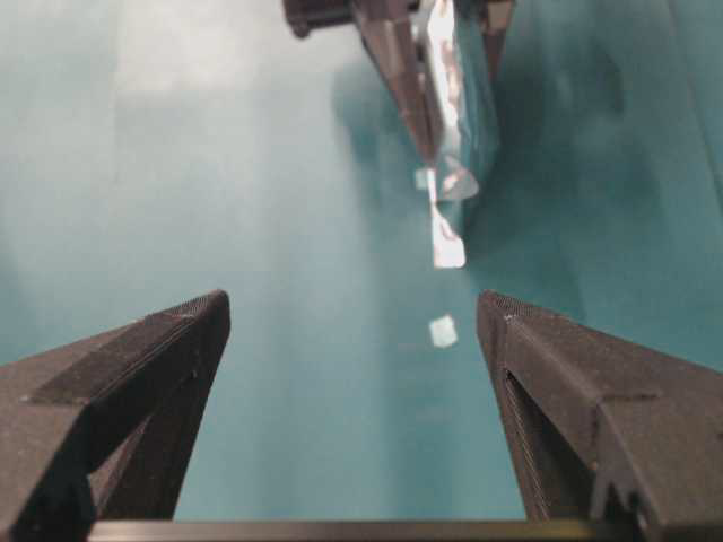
point-to-point distance the spot at pixel (336,206)–the spot at pixel (364,67) (centimeters)	9.1
the spot at pixel (364,67) depth from viewpoint (centimeters)	43.9
distance camera to the spot at pixel (694,271) (centimeters)	38.0
camera-to-spot at pixel (105,194) distance (centimeters)	43.0
distance camera to the spot at pixel (519,274) (centimeters)	38.9
depth reading for the spot at pixel (235,506) (centimeters)	36.6
the spot at pixel (336,206) observed depth (centimeters)	41.3
camera depth of the spot at pixel (379,487) (centimeters)	36.2
